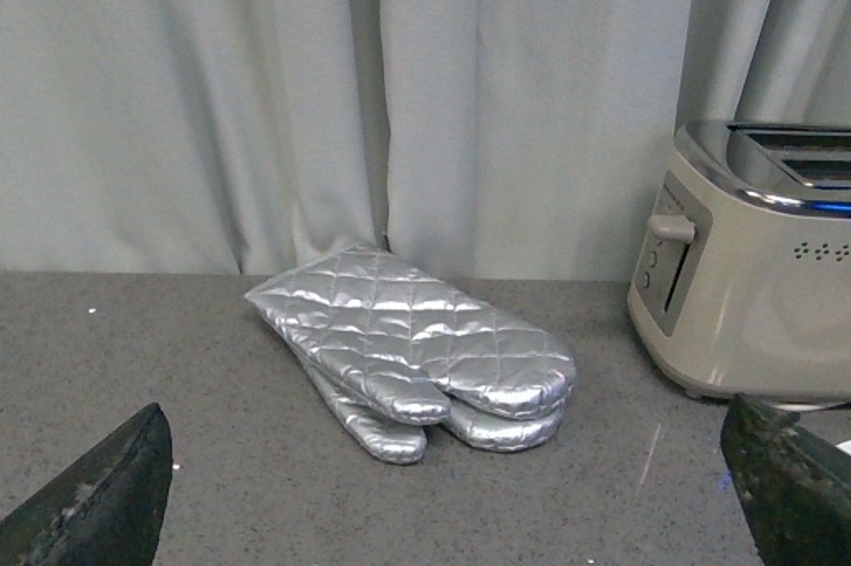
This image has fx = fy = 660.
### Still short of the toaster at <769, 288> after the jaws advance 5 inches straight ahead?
yes

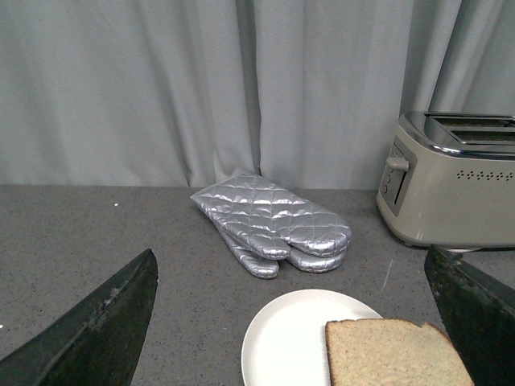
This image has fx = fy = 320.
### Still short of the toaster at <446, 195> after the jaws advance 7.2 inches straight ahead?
yes

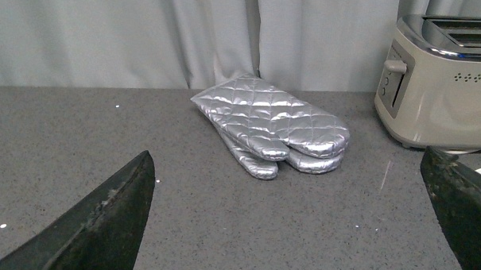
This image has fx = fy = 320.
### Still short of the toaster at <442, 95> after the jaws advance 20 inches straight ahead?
no

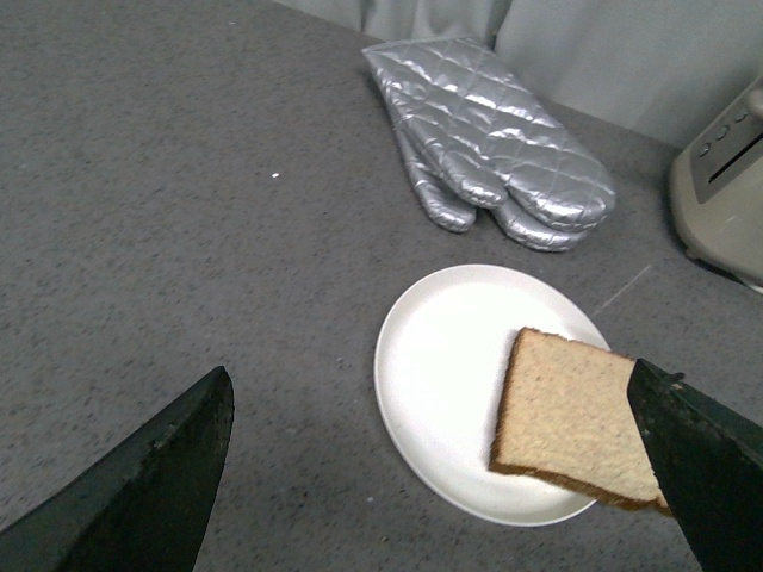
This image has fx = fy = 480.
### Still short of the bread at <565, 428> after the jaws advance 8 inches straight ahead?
no

